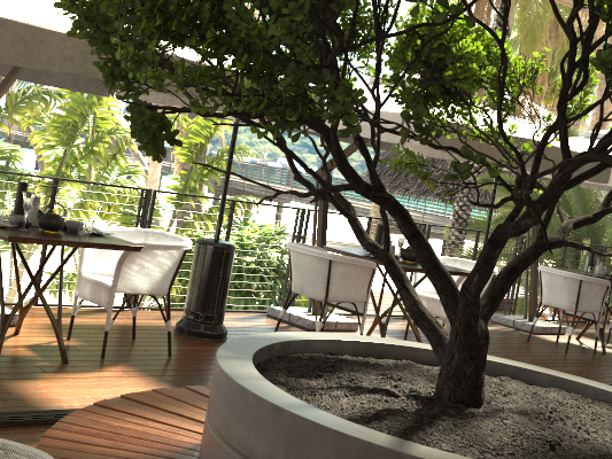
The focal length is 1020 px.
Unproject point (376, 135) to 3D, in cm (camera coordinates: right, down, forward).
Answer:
(23, -31, 340)

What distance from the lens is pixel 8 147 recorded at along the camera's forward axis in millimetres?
13880

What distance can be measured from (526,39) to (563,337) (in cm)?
581

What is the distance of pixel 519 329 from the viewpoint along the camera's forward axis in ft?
37.1

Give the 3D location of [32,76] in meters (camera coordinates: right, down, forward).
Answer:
(-2.02, -1.13, 7.39)

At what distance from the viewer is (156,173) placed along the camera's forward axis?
104ft

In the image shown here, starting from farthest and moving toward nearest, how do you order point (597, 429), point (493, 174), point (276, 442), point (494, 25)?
point (494, 25), point (597, 429), point (276, 442), point (493, 174)

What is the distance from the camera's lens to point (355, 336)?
3.71 metres

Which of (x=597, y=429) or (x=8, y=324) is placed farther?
(x=8, y=324)

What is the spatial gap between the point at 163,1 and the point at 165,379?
174 inches

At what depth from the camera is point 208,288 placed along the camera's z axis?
7566 millimetres

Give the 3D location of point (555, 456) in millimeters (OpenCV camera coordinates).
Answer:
(619, 562, 2622)

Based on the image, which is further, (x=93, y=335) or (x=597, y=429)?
(x=93, y=335)

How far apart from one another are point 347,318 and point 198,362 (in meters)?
2.71

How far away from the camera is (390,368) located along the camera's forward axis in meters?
3.33

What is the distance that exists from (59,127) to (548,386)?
1001 cm

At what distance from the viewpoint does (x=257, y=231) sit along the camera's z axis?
1552 centimetres

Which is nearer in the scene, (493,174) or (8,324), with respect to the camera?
(493,174)

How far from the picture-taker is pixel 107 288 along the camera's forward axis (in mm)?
6427

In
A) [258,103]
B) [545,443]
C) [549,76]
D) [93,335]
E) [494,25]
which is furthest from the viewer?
[549,76]

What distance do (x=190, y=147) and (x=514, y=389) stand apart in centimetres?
1177

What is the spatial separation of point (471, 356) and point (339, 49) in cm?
96

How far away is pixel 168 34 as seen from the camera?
2029 mm
